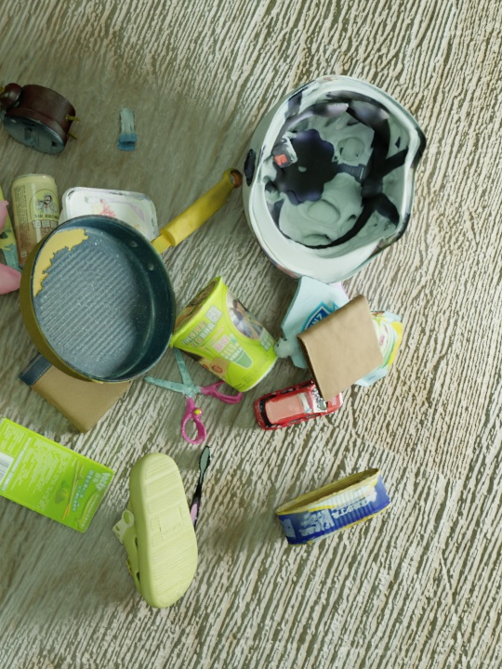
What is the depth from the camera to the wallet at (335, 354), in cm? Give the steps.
Opposite edges: (363, 295), (326, 400)
Physical size across the line of sight ≈ 14.0 cm
Size in pixels = √((363 - 326)² + (400 - 295)²) = 111 px
Focal length ≈ 850 px
Distance = focal length × physical size / size in pixels = 850 × 14.0 / 111 = 107.2 cm
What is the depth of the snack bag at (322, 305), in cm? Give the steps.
Opposite edges: (286, 311), (397, 356)
Physical size across the line of sight ≈ 15.4 cm
Size in pixels = √((397 - 286)² + (356 - 311)²) = 120 px
Distance = focal length × physical size / size in pixels = 850 × 15.4 / 120 = 109.1 cm
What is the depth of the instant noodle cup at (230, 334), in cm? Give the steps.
Opposite edges: (187, 304), (262, 380)
Physical size across the line of sight ≈ 13.6 cm
Size in pixels = √((262 - 187)² + (380 - 304)²) = 107 px
Distance = focal length × physical size / size in pixels = 850 × 13.6 / 107 = 108.0 cm
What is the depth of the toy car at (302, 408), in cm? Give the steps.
Opposite edges: (256, 420), (340, 393)
Physical size across the line of sight ≈ 11.6 cm
Size in pixels = √((340 - 256)² + (420 - 393)²) = 88 px
Distance = focal length × physical size / size in pixels = 850 × 11.6 / 88 = 112.0 cm
